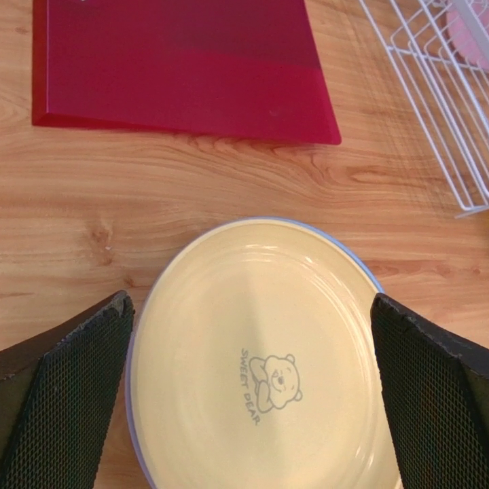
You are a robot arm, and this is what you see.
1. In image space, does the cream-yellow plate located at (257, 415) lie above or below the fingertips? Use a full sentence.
The cream-yellow plate located at (257, 415) appears below the fingertips in the shot.
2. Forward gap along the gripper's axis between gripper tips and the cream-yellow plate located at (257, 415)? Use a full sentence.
To be level with the cream-yellow plate, the gripper must still advance 1.3 centimetres.
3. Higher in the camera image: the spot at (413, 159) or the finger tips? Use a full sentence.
The spot at (413, 159) is higher in the camera image.
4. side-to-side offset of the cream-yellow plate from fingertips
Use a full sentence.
The lateral offset of the cream-yellow plate from the gripper fingertips is 0.3 centimetres right.
